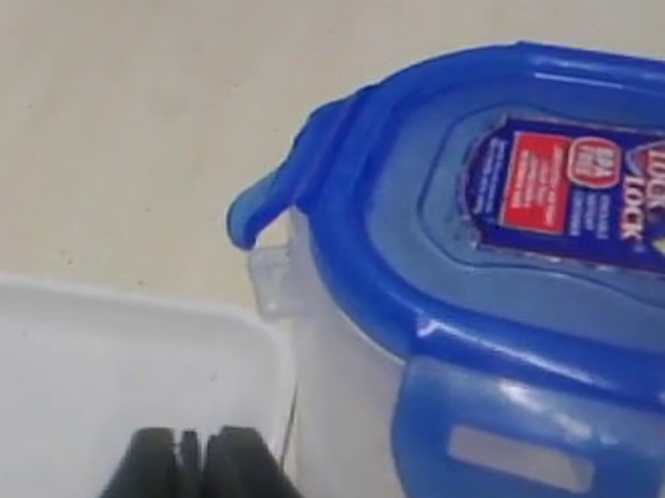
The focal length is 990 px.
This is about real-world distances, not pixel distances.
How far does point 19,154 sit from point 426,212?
334 mm

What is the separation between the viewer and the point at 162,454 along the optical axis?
104mm

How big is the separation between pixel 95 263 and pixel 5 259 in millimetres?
38

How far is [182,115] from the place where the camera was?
474 mm

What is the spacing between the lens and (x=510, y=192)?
0.158 metres

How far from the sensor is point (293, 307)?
6.39 inches

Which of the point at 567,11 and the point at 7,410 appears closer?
the point at 7,410

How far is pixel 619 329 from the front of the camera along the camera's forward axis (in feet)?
0.451

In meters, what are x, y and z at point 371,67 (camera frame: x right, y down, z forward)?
(0.019, -0.091, 0.509)

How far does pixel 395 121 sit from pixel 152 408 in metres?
0.199

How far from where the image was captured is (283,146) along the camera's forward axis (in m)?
0.459

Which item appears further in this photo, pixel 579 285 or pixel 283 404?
pixel 283 404

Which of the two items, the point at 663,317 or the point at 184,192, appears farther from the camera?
the point at 184,192

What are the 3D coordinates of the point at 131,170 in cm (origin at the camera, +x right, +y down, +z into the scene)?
(-9.0, -3.6, 44.1)

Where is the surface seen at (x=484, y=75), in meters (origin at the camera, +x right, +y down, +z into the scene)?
(0.027, -0.031, 0.183)

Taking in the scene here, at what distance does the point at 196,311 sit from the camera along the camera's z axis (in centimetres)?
36.7

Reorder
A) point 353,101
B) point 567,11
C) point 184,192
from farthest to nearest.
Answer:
1. point 567,11
2. point 184,192
3. point 353,101

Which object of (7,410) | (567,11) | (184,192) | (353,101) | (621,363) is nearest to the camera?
(621,363)

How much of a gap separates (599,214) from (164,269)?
0.265 meters

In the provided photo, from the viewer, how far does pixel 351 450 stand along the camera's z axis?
17.3 centimetres

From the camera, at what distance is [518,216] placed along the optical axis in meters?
0.154

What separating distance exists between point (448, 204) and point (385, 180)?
1.1 centimetres

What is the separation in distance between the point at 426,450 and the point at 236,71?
39.1cm
